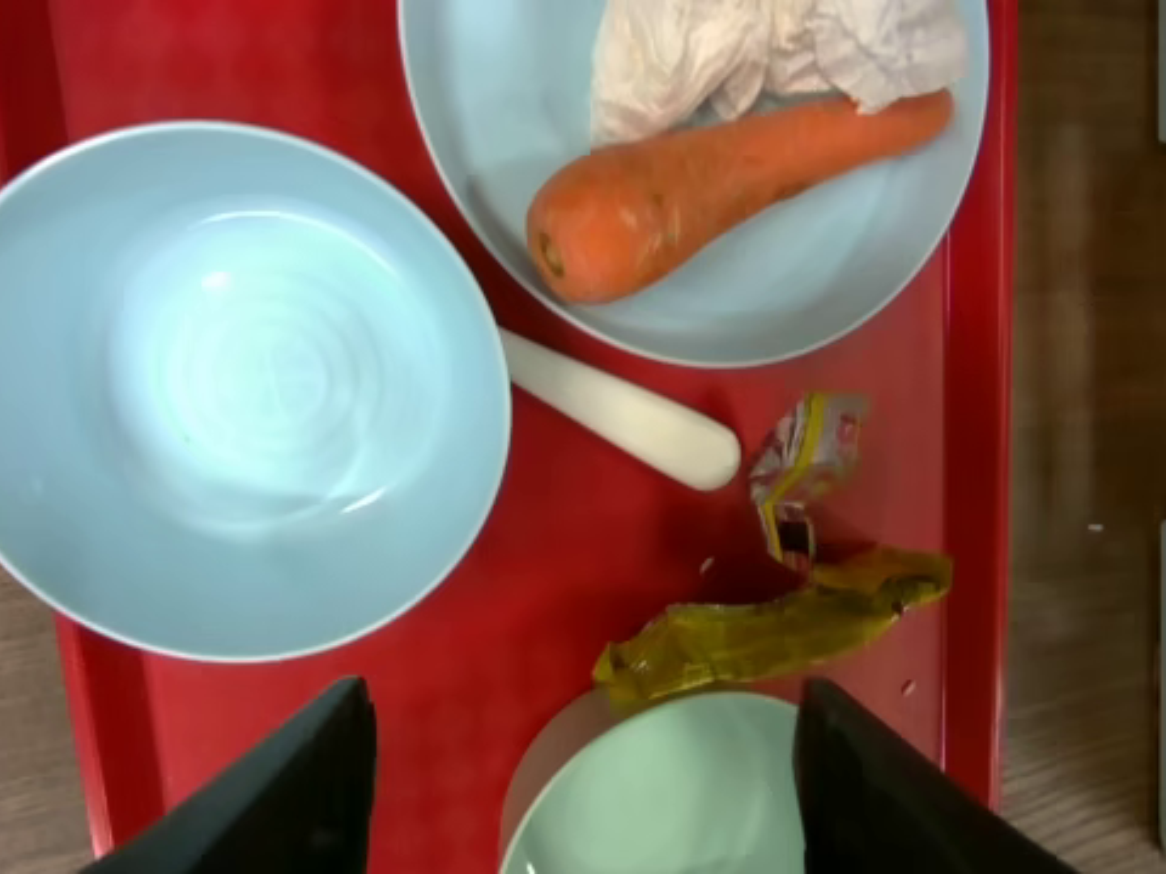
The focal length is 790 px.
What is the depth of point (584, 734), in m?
0.233
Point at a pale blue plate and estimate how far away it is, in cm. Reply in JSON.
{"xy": [496, 122], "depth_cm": 22.6}
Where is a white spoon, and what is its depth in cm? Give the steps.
Pixel: (627, 413)
Opposite edges: (600, 437), (628, 383)
Apparent size = sqrt((628 - 600)^2 + (437 - 383)^2) = 61 px
Physical size ≈ 1.9 cm
Distance = focal length * physical size / apparent size = 790 * 1.9 / 61 = 24.6 cm
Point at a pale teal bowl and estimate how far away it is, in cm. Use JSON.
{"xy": [664, 782], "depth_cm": 27.1}
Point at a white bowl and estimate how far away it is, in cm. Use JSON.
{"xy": [214, 392], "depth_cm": 21.0}
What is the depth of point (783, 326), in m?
0.253
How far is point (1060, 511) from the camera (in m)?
0.315
